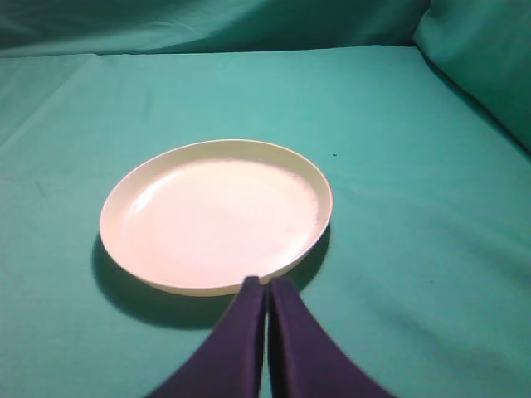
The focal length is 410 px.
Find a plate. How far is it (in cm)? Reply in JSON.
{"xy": [215, 215], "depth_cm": 35.1}
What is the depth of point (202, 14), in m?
0.661
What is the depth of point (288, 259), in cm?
30.4
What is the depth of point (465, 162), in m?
0.397
